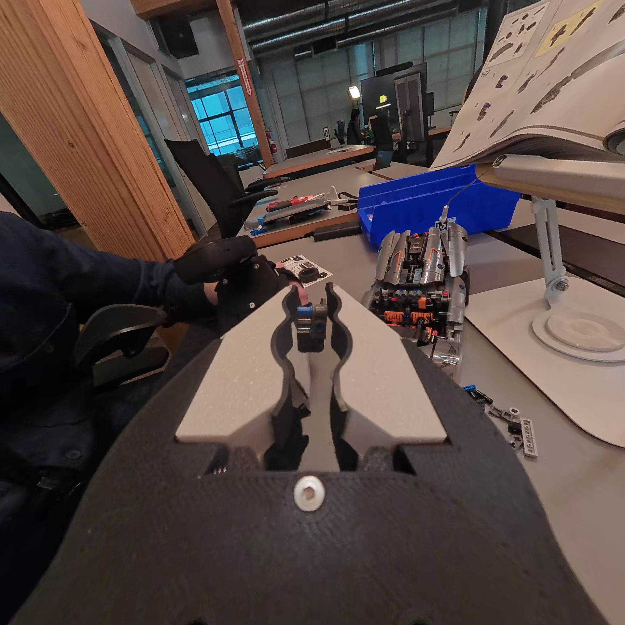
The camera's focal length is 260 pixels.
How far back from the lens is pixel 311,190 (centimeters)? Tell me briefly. Relative to the camera, pixel 311,190 sits at a depth of 124.8 centimeters.
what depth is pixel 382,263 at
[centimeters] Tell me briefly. From the lens, pixel 382,263 is about 36.8 centimeters away.
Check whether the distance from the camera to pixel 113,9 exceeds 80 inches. Yep.
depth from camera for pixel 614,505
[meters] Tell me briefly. Pixel 614,505 is at a depth of 0.172 meters.
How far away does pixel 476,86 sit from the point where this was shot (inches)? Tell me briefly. Pixel 476,86 appears at a camera distance of 14.5 inches.
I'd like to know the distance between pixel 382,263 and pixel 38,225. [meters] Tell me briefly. The actual distance between pixel 382,263 and pixel 38,225 is close to 0.795 meters.
